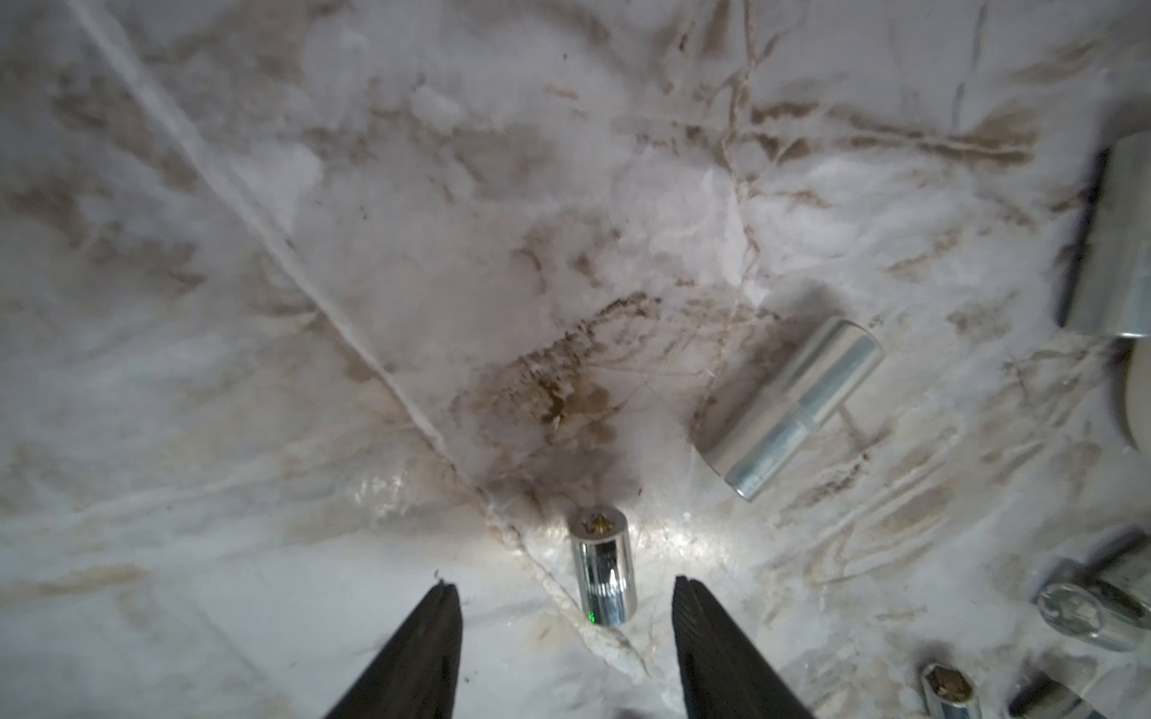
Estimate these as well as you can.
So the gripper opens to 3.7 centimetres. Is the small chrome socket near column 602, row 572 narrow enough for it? yes
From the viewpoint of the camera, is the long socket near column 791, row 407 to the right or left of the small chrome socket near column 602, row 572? right
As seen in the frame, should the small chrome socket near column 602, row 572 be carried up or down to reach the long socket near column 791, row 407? up
